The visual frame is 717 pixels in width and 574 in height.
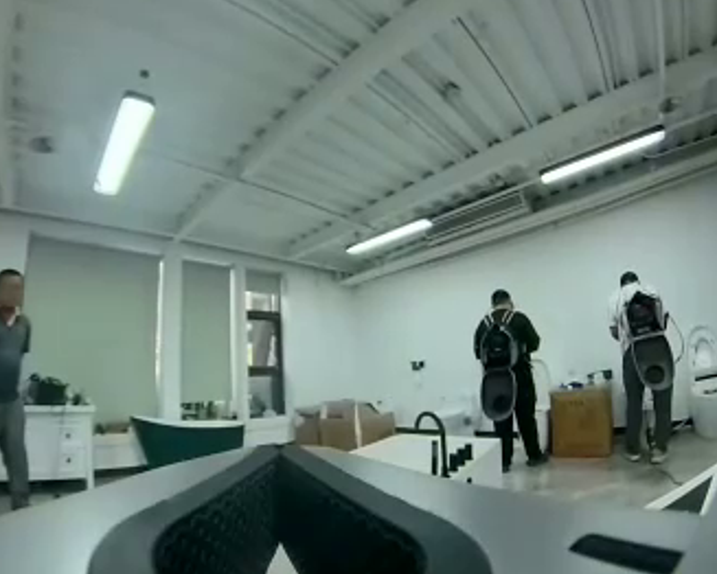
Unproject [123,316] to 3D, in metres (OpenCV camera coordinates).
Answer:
(-2.573, 0.348, 3.062)

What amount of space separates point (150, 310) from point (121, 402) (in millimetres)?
1108

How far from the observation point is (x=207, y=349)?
378.1 centimetres

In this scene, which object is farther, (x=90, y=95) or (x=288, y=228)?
(x=288, y=228)

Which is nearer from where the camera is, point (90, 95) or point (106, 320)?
point (90, 95)

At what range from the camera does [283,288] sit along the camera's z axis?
15.765 feet

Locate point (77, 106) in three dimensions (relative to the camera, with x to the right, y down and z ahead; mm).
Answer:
(-1832, -1265, 1547)

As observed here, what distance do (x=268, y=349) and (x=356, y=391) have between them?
180.2cm

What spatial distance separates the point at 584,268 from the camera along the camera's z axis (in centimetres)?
366.7

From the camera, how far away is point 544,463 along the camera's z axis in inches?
111.22

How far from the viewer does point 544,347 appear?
382.7 centimetres

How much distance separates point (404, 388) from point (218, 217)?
11.876 ft

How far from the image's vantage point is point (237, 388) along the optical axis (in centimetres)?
398.7

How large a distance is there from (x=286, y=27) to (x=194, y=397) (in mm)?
3795

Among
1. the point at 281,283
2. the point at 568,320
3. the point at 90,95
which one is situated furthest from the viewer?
the point at 281,283

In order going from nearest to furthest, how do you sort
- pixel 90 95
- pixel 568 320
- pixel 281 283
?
pixel 90 95, pixel 568 320, pixel 281 283

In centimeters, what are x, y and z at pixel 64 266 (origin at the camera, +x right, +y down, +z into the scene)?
(-306.4, -21.9, 261.9)

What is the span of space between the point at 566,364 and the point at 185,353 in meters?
4.45

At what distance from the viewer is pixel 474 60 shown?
195.7cm

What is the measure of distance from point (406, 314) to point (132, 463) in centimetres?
409.5

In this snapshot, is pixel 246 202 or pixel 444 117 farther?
pixel 246 202

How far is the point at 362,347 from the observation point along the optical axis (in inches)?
215.53

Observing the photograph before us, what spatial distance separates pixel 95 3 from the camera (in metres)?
0.99
